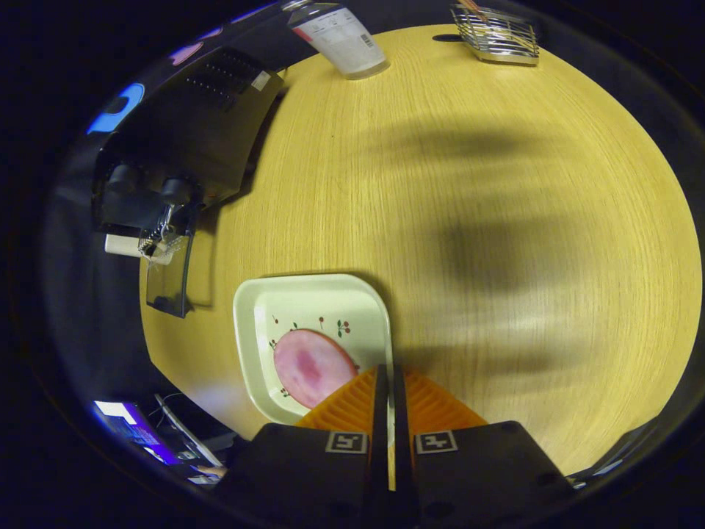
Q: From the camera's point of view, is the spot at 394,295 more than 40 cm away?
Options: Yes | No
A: No
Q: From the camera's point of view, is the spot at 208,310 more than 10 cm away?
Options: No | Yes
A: Yes
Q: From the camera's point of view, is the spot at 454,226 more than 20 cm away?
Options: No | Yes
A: No
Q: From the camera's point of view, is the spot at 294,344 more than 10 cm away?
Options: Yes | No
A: Yes
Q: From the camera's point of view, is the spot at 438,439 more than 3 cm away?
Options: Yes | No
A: Yes
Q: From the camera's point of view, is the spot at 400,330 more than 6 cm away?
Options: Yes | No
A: Yes
